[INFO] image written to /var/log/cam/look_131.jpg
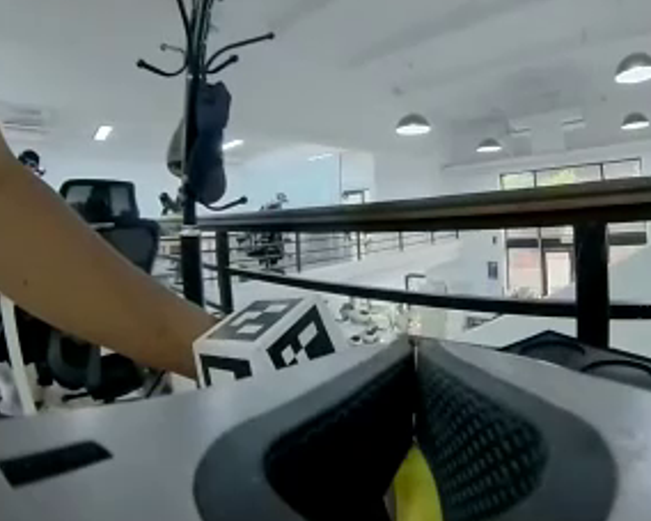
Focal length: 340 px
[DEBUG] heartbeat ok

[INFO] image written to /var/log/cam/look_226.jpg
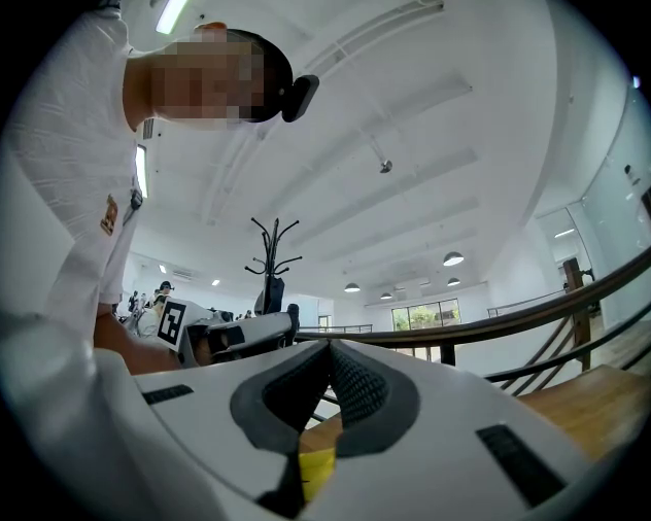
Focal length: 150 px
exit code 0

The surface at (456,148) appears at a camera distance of 7.2 ft.
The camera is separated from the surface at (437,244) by 16.9 ft.
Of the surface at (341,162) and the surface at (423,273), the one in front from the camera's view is the surface at (341,162).
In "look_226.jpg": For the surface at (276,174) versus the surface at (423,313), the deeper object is the surface at (423,313).
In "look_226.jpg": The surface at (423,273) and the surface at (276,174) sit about 24.0 ft from each other.
